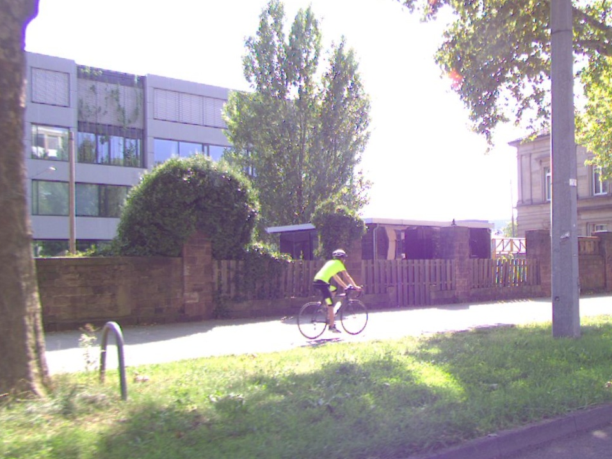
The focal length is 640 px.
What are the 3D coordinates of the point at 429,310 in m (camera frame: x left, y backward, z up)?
(-3.42, -17.27, -2.15)

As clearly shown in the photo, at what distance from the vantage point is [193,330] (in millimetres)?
13510

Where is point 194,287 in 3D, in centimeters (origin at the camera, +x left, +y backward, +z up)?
(269, -1611, -137)

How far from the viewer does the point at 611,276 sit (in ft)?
85.4

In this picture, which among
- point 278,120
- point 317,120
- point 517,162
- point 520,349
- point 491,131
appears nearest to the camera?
point 520,349

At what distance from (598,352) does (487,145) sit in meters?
12.9

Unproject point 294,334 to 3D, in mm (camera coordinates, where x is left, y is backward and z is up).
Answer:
(192, -12365, -1950)

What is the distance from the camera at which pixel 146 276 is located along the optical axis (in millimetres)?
15662

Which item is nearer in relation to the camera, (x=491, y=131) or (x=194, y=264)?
(x=194, y=264)

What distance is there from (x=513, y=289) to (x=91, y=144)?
3636cm

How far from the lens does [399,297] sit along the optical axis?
19.6 metres

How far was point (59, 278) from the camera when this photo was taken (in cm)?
1464

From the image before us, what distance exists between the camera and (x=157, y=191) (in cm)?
1571

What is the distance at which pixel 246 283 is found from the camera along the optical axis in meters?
16.8

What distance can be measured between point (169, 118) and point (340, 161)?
1019 inches

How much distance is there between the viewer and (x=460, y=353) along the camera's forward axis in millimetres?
8461

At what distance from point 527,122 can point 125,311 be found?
1230cm

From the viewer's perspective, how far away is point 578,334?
34.8 feet

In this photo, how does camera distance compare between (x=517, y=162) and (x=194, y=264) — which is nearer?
(x=194, y=264)

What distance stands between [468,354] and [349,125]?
2324cm

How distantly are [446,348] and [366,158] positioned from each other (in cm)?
2508

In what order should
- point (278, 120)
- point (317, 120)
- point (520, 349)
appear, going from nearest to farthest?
point (520, 349) < point (278, 120) < point (317, 120)
